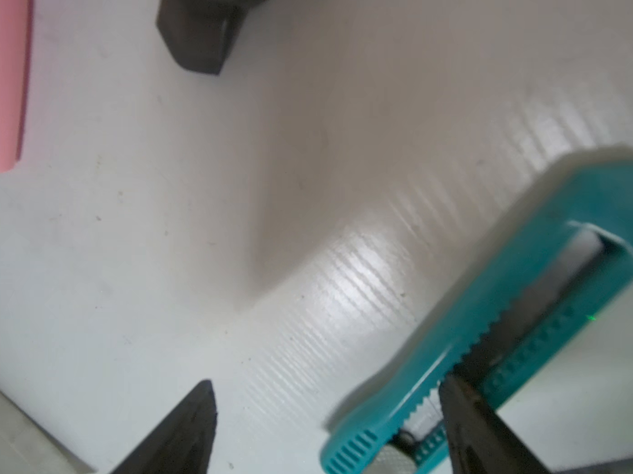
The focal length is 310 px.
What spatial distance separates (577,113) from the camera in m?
0.067

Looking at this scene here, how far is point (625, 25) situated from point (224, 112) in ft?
0.310

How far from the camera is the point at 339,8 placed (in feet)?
0.233

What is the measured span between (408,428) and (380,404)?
0.066 ft

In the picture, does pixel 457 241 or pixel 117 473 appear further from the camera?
pixel 457 241

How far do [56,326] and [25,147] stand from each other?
0.093 metres

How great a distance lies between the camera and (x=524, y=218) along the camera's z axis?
7.9 cm

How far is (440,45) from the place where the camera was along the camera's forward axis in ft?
0.225

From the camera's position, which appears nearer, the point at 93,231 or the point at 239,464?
the point at 93,231

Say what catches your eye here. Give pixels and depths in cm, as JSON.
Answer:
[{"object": "teal art knife", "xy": [521, 295], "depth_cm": 8.6}]

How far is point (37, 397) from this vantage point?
0.207 metres

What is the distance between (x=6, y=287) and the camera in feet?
0.534

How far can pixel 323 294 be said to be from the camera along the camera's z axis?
107 millimetres

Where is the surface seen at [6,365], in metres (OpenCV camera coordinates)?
(-0.196, 0.076, 0.199)

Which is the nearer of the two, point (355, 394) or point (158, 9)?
point (158, 9)

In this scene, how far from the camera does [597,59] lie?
0.062 metres

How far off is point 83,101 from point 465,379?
0.506ft

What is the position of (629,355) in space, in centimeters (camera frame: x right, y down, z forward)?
(8.9, 3.2, 8.6)
